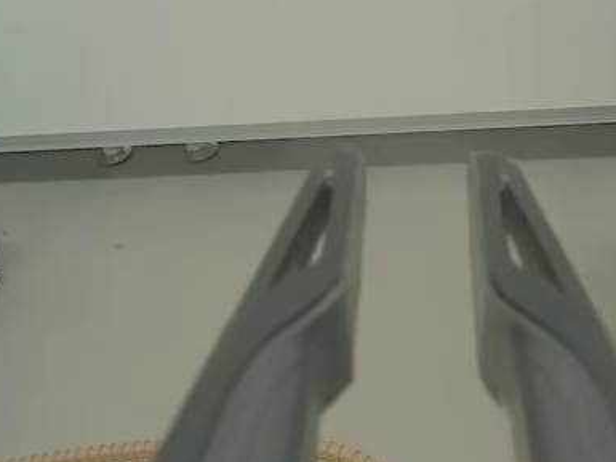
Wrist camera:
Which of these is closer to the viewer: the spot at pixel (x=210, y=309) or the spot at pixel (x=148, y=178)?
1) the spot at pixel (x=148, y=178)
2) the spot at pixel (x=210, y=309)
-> 2) the spot at pixel (x=210, y=309)
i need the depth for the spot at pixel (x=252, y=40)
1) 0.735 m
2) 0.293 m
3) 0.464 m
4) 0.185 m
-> 1) 0.735 m
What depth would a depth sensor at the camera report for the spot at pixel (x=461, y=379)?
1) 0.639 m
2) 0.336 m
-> 1) 0.639 m
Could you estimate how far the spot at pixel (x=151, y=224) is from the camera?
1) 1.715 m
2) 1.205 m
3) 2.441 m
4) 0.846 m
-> 4) 0.846 m
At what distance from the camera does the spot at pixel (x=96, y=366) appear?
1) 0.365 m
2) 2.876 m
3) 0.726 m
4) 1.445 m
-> 3) 0.726 m
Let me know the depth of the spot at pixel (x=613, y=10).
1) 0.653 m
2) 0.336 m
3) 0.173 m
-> 1) 0.653 m
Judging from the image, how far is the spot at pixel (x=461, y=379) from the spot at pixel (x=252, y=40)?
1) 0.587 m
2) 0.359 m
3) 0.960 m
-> 2) 0.359 m
